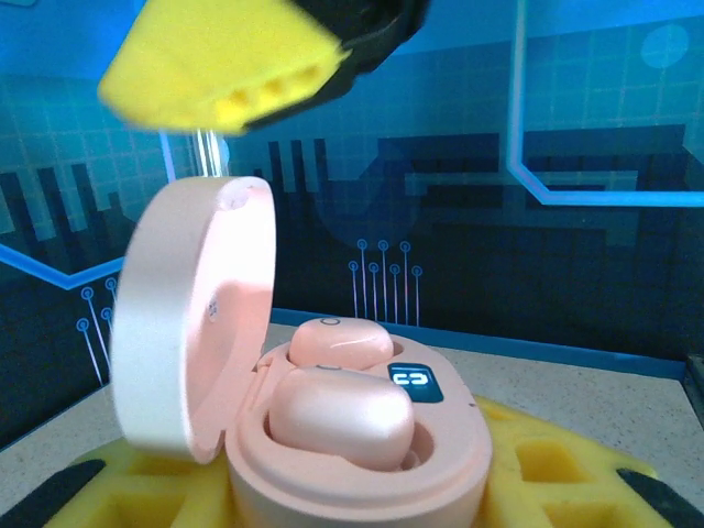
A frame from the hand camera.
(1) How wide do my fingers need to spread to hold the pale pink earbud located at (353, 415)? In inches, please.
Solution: 0.5 inches
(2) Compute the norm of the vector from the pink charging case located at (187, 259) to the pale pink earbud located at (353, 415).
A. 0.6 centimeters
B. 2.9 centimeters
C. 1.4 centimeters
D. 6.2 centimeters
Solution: B. 2.9 centimeters
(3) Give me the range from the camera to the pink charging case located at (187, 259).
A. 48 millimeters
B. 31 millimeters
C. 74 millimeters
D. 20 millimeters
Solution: A. 48 millimeters
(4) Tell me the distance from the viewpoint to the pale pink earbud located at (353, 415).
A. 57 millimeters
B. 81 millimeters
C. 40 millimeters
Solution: A. 57 millimeters
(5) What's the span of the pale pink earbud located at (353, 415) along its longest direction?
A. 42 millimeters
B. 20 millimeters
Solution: B. 20 millimeters
